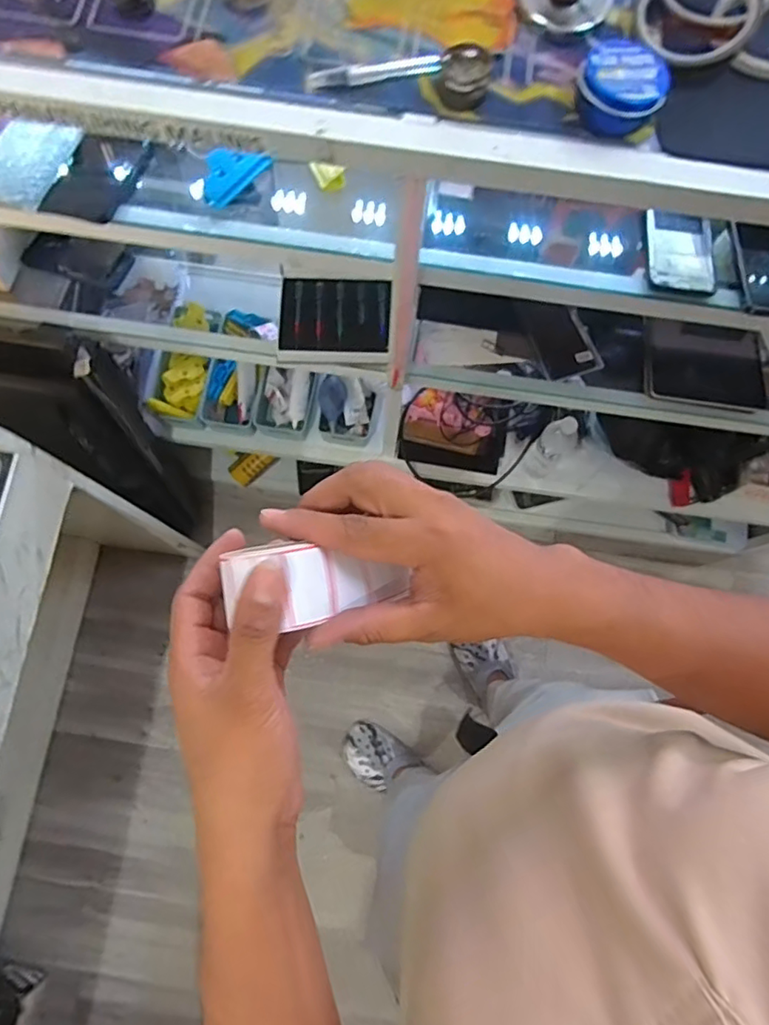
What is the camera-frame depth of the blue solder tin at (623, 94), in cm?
42.4
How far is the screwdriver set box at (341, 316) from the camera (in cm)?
88.1
